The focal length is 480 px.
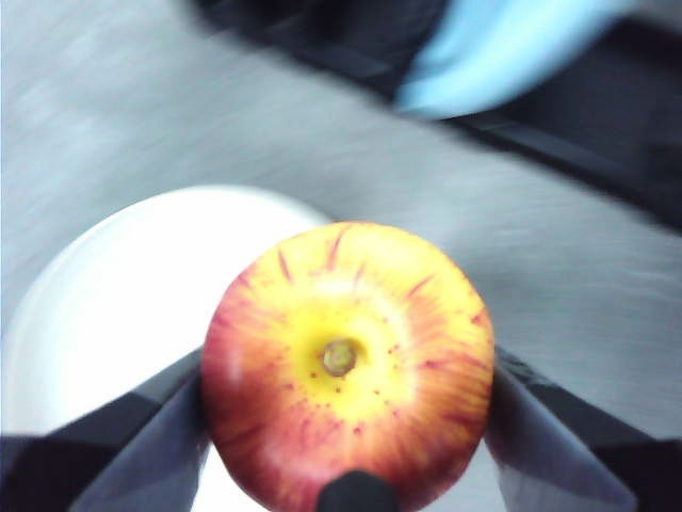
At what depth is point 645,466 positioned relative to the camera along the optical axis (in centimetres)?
7.6

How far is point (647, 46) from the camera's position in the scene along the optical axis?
0.29 m

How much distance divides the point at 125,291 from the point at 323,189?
131 millimetres

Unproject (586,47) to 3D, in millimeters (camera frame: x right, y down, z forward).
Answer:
(145, -127, 295)

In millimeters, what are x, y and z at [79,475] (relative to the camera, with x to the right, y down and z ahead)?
(-43, 35, 77)

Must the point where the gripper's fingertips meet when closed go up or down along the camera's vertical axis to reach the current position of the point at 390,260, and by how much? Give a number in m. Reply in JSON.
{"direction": "up", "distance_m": 0.025}

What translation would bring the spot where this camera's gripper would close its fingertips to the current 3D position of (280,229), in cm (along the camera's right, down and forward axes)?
(-3.7, -3.9, 12.9)

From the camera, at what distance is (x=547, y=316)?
25.3cm

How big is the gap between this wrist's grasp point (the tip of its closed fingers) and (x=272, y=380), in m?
0.04

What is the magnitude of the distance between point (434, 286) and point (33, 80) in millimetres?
363

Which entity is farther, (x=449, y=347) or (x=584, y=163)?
(x=584, y=163)

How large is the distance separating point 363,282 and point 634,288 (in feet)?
0.69

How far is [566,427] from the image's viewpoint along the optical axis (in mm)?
94

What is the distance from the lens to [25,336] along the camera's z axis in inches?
11.08

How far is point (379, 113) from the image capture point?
0.30 meters

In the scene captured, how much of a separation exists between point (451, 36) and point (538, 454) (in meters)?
0.17

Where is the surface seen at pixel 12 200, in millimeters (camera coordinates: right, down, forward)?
(-218, -35, 311)

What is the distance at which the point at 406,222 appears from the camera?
277 millimetres

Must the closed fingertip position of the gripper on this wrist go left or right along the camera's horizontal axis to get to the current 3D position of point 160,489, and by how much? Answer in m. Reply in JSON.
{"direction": "left", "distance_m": 0.035}

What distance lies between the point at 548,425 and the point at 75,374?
0.863ft

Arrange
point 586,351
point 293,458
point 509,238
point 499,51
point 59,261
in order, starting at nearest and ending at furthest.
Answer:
point 293,458
point 499,51
point 586,351
point 509,238
point 59,261

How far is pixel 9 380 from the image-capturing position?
0.900ft

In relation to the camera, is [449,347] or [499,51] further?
[499,51]

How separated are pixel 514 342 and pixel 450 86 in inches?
5.30

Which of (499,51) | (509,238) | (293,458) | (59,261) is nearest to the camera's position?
(293,458)

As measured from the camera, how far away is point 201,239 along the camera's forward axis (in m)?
0.28

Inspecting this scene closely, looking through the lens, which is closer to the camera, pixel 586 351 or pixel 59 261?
pixel 586 351
